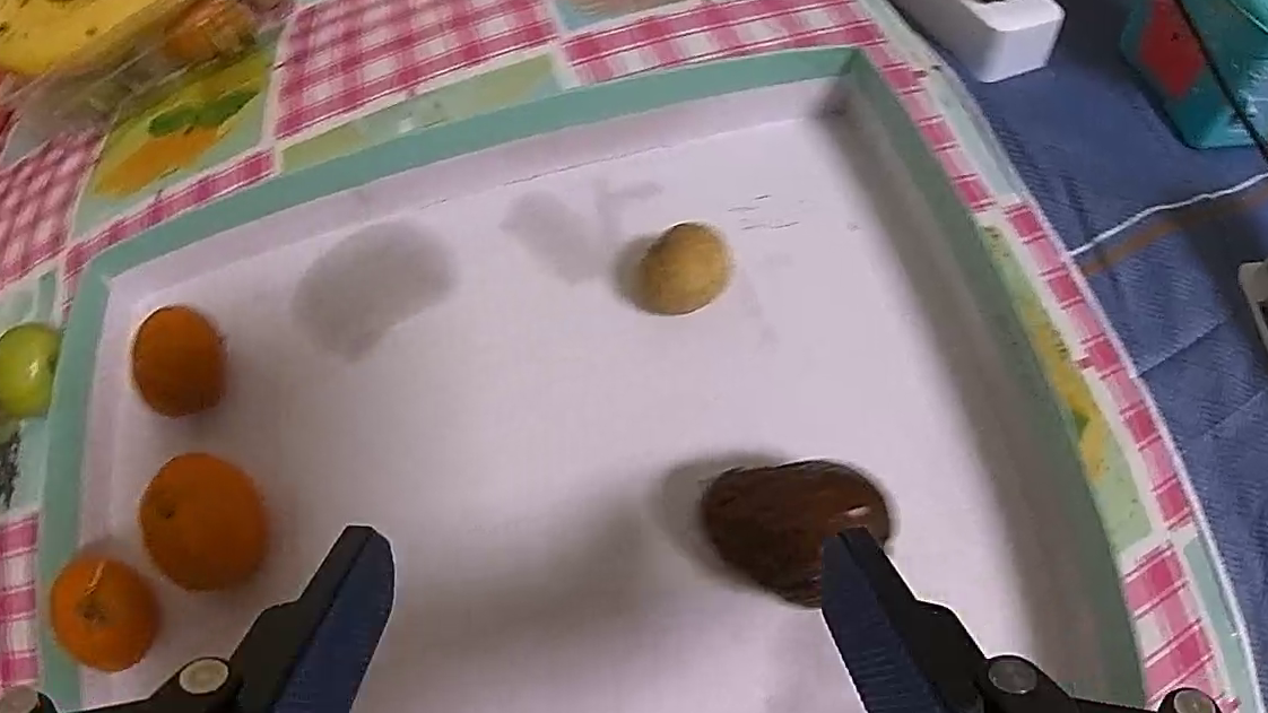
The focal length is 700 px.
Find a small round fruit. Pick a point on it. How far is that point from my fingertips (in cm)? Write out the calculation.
Where the fingertips would meet: at (606, 546), depth ~ 12.9 cm
Small round fruit: at (687, 269), depth ~ 18.3 cm
Forward = object depth - fingertip depth = 18.3 - 12.9 = 5.4 cm
Right of the fingertips ~ 2.2 cm
Down from the fingertips ~ -5.9 cm
Total distance = sqrt(forward**2 + right**2 + down**2) = sqrt(5.4**2 + 2.2**2 + (-5.9)**2) = 8.3 cm
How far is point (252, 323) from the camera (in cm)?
21.5
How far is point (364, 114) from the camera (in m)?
0.247
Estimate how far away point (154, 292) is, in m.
0.228
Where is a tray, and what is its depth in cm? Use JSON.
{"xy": [944, 332], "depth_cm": 18.2}
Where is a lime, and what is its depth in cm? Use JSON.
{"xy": [24, 367], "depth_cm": 19.4}
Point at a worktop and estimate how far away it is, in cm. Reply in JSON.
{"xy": [425, 32], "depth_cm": 26.6}
